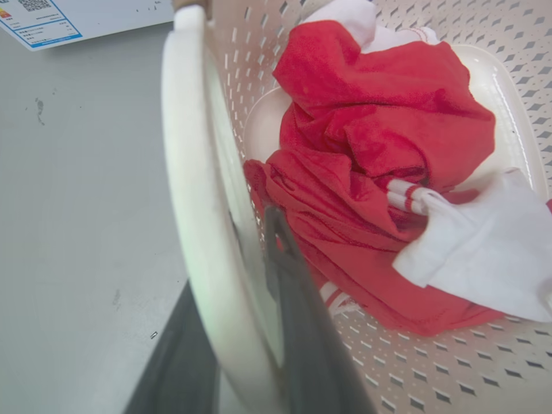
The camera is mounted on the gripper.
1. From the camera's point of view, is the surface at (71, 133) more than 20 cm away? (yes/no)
Yes.
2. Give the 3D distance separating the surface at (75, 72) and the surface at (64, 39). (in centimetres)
About 4.9 cm.
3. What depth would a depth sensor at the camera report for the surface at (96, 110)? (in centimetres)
About 39.0 cm.
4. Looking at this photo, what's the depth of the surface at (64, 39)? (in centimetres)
About 35.0 cm.
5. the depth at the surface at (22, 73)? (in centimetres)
About 38.2 cm.
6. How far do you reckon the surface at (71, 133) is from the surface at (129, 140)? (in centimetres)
About 8.7 cm.
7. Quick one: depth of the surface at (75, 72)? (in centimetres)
About 39.0 cm.
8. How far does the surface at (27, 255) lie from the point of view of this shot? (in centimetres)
About 36.6 cm.
